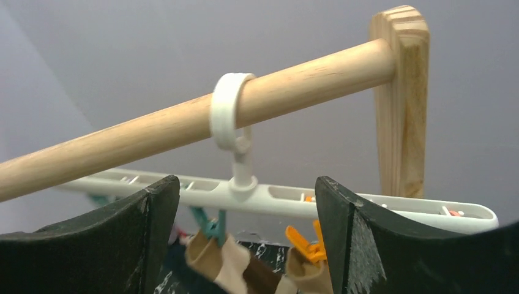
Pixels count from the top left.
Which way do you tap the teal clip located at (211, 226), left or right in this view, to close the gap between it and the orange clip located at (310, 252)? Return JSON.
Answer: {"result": "right"}
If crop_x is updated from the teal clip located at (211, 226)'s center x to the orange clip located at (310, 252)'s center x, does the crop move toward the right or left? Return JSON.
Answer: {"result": "right"}
